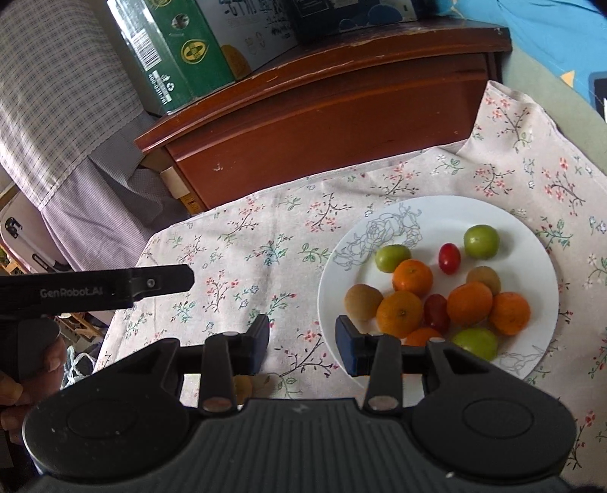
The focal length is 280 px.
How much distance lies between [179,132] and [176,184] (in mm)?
256

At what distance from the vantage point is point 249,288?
29.4 cm

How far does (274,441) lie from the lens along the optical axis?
46 mm

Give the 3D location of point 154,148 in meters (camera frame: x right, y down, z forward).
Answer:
(-0.203, -0.149, 0.340)

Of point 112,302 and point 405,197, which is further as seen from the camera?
point 405,197

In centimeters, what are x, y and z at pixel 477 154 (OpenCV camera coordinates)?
(22.0, -12.5, 28.4)

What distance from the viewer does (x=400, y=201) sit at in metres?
0.285

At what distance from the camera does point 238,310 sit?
0.279 m

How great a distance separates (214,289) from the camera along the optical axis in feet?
1.048

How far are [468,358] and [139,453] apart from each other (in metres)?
0.088

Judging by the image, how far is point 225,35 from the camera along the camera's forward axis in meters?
0.239

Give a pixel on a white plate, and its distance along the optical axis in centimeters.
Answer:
(531,235), 18.8 centimeters

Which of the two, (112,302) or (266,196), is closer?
(112,302)

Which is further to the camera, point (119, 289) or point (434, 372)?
point (119, 289)

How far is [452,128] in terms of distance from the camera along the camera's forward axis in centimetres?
28.7

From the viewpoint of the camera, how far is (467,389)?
55mm

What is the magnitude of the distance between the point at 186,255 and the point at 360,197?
0.833 ft

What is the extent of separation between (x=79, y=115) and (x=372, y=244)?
608mm

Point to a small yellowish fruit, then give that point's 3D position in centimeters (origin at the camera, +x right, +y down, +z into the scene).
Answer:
(243,387), at (-4.5, 10.5, 20.5)
